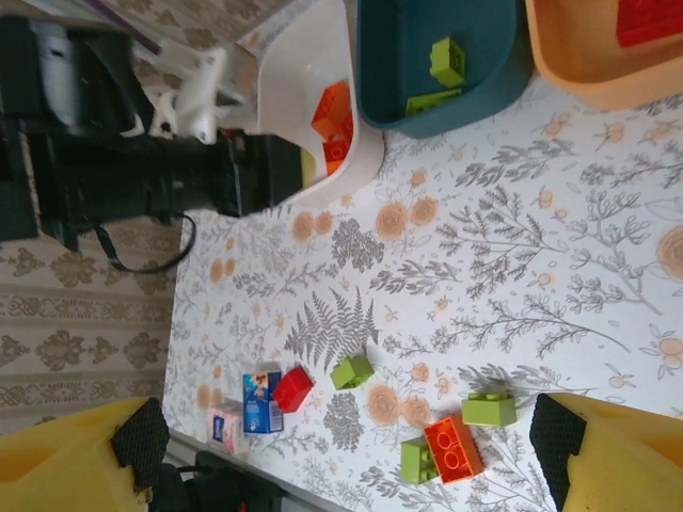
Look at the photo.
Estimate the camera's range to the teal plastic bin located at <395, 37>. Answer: 478 mm.
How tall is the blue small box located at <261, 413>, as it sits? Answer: 28 mm.
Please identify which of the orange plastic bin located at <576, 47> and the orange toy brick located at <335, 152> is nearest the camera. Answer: The orange plastic bin.
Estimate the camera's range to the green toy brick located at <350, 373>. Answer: 422 mm.
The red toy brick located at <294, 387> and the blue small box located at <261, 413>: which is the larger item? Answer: The blue small box.
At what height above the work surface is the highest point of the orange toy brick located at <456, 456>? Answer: 23 mm.
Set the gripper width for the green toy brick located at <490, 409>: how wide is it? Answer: 25 mm.
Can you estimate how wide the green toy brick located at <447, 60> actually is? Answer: 34 mm.
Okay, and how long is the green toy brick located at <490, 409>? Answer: 42 mm.
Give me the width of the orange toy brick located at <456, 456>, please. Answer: 38 mm.
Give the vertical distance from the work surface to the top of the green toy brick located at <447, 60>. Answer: 35 mm.
